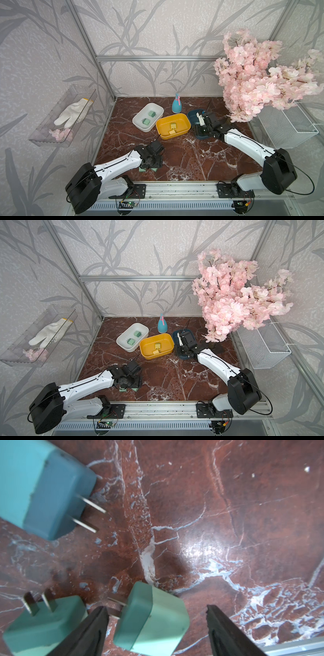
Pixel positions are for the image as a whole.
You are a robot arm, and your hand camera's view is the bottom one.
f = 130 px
Relative to the end effector, the teal blue plastic plug seen at 20,472 falls on the left.
The up/down offset of the teal blue plastic plug seen at 20,472 from the tool axis, in the gripper frame, is 9 cm up.
The estimated depth of the teal blue plastic plug seen at 20,472 from the camera is 6 cm.
